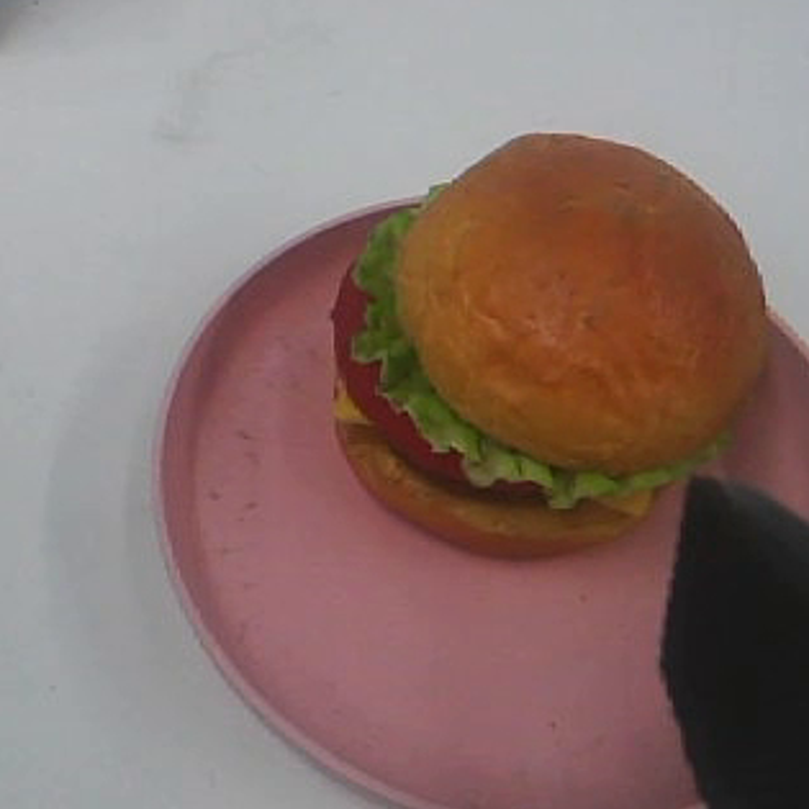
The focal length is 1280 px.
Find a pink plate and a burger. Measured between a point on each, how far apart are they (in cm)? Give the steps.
Pink plate: at (478, 692), depth ≈ 35.3 cm
Burger: at (553, 322), depth ≈ 32.3 cm
Difference across the image ≈ 10.4 cm
Depth difference = 35.3 - 32.3 = 3.0 cm
Distance = √(difference across the image² + depth difference²) = √(10.4² + 3.0²) = 10.8 cm
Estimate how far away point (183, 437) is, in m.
0.392
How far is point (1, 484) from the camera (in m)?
0.401
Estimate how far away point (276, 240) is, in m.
0.466
